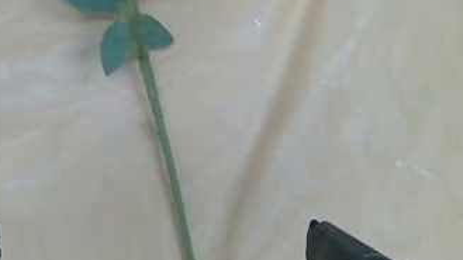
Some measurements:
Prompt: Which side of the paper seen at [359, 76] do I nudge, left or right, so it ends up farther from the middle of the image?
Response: left

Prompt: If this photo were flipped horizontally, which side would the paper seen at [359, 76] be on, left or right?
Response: left

